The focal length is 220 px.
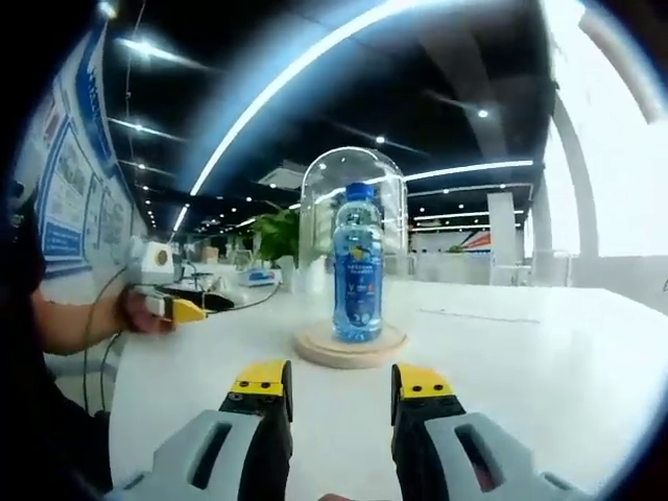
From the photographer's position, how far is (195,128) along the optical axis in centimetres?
233.0

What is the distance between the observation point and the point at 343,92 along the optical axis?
7.062 feet

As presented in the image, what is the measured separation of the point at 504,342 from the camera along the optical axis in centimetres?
24.6

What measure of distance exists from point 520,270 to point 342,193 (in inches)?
111.60

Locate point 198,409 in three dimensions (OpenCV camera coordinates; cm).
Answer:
(-11.5, 12.2, 11.6)

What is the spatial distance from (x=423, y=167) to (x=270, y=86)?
121.40 inches

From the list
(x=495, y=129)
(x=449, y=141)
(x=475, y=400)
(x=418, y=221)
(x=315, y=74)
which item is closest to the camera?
(x=475, y=400)

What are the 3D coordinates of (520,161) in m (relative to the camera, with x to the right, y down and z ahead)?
(3.258, -1.763, 2.768)

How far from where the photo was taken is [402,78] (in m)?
1.852

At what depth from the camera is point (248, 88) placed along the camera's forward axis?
1.859 m

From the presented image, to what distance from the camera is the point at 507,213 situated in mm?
3881

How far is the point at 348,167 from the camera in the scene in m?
0.271

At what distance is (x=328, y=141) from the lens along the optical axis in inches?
125.55

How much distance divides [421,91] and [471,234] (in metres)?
3.567

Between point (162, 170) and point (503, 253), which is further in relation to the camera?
point (503, 253)

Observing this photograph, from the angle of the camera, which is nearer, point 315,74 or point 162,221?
point 315,74
